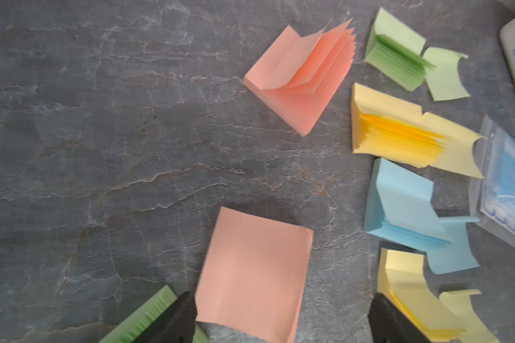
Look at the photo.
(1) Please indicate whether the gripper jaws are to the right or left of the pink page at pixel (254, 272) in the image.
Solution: right
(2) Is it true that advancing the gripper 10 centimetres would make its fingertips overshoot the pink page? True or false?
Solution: true
